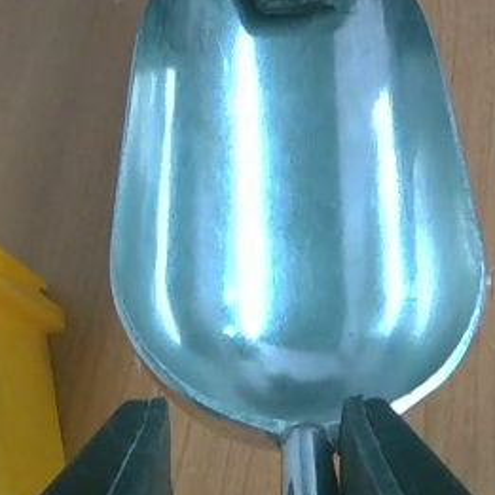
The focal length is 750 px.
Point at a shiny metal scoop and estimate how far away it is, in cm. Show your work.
Location: (298, 262)
Edges: (114, 296), (484, 296)
Apparent size = 484 - 114 = 370 px
Physical size ≈ 6.0 cm
Depth = focal length · physical size / apparent size = 750 · 6.0 / 370 = 12.2 cm
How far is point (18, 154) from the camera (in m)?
0.385
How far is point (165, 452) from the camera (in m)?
0.092
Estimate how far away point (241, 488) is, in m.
0.284
